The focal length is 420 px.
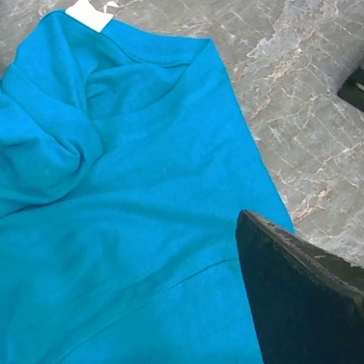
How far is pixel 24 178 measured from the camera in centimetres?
21.6

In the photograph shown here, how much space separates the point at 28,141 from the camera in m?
0.211

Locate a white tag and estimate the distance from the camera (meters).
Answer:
[89,13], 0.264 meters

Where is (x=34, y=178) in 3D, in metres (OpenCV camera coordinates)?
(-0.079, -0.002, 0.214)

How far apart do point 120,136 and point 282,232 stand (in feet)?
0.488

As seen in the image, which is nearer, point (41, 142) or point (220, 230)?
point (41, 142)

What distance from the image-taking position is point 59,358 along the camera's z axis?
210mm

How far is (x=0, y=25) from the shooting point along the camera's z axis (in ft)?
0.915

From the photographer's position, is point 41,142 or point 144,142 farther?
point 144,142

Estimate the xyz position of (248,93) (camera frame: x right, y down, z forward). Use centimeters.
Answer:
(4.3, -5.9, 28.3)

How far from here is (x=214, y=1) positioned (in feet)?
1.005

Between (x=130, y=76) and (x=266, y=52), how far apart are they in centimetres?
9.9

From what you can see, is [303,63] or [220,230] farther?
[303,63]

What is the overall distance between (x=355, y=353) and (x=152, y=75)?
0.703 ft

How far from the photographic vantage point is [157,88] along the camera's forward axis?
0.873 ft

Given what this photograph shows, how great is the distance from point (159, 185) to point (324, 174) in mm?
103

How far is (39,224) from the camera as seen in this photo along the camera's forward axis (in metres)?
0.228

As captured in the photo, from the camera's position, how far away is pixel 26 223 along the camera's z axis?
227 mm
